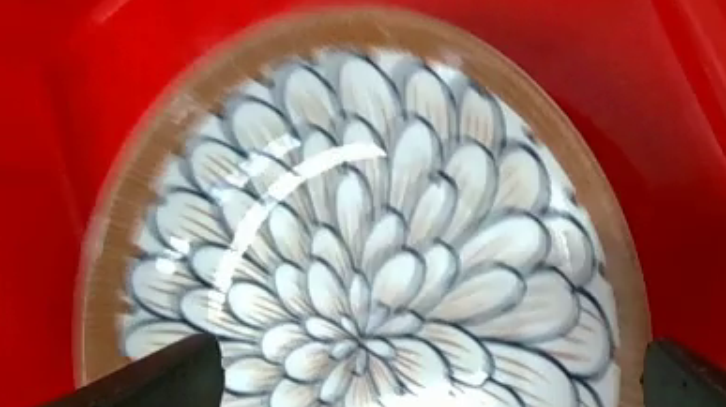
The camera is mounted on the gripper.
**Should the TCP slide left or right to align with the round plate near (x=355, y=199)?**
left

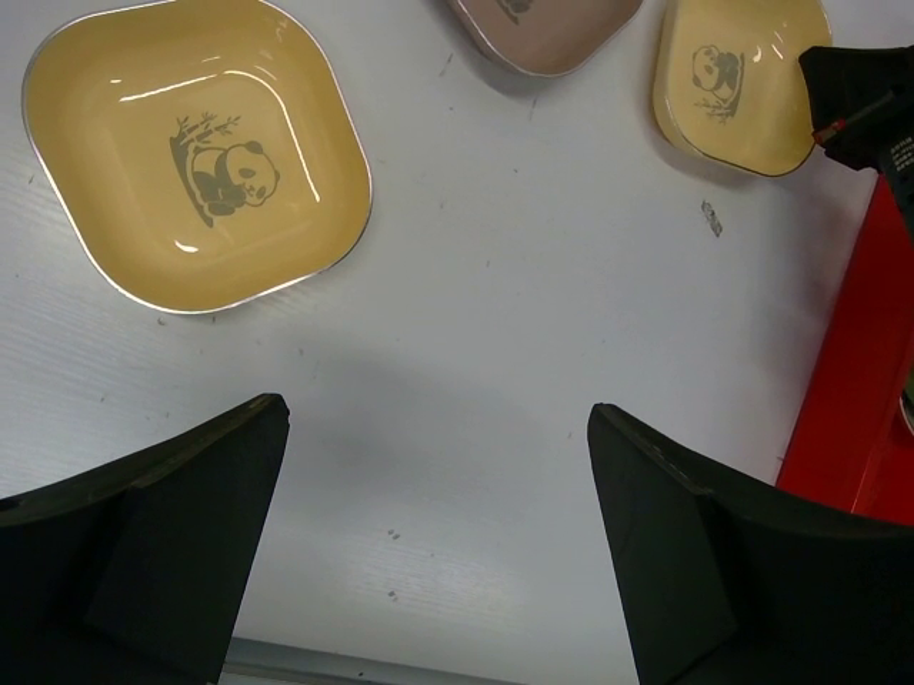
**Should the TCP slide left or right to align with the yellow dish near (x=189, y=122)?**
left

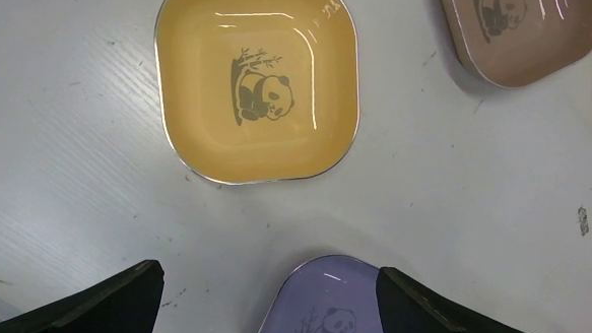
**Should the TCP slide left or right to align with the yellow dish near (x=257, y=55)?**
left

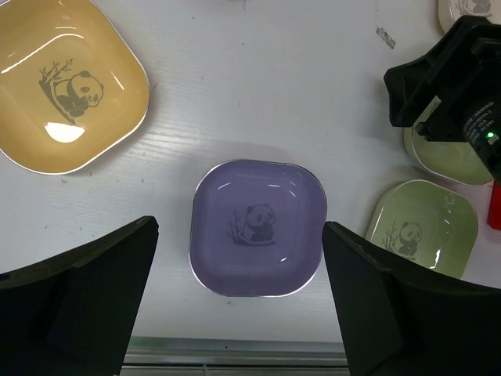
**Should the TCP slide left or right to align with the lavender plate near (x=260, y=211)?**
right

